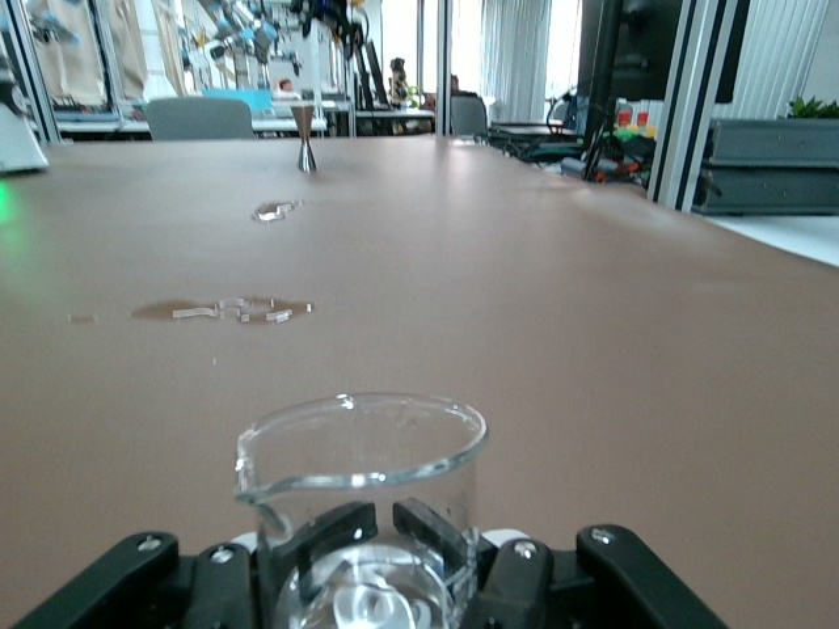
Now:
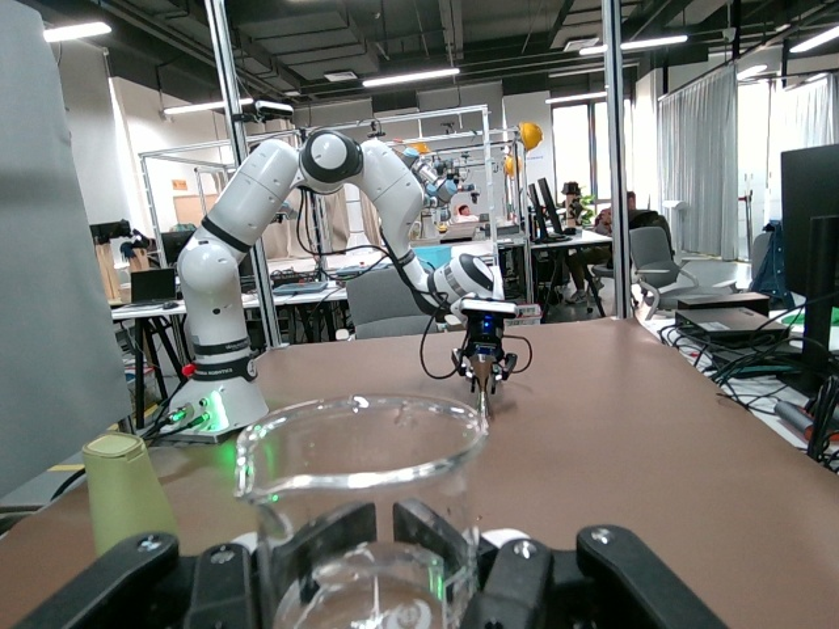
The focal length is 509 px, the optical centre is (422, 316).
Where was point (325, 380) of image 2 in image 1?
[123, 155]
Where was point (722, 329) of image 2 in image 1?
[524, 132]
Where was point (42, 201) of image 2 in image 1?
out of view
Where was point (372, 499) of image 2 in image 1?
moved
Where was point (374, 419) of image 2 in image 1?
moved
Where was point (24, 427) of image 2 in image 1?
out of view
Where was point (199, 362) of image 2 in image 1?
out of view
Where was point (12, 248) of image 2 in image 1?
out of view
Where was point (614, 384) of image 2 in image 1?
[431, 159]
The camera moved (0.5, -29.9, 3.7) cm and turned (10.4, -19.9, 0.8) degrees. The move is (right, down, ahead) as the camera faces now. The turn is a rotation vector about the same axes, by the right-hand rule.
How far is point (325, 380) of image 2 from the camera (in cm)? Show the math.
In image 1: (123, 155)
Lens distortion: small
With the camera's turn undone = (123, 155) rotated by (-10.4, 19.9, -0.8) degrees = (333, 268)
Shift in y = 268 - 380 = -112 px
Pixels from centre = 268 - 316 = -48 px
Depth = (focal length · move down - pixels from centre · move ahead) / shift = (509 · (-29.9) - (-48) · 3.7) / (-112) = (-15219.1 - (-177.6)) / (-112) = -15041.5 / (-112) = 134.3 cm
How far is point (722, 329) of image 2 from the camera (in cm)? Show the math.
In image 1: (524, 132)
Lens distortion: small
With the camera's turn undone = (524, 132) rotated by (-10.4, 19.9, -0.8) degrees = (717, 211)
Shift in y = 211 - 329 = -118 px
Pixels from centre = 211 - 316 = -105 px
Depth = (focal length · move down - pixels from centre · move ahead) / shift = (509 · (-29.9) - (-105) · 3.7) / (-118) = (-15219.1 - (-388.5)) / (-118) = -14830.6 / (-118) = 125.7 cm
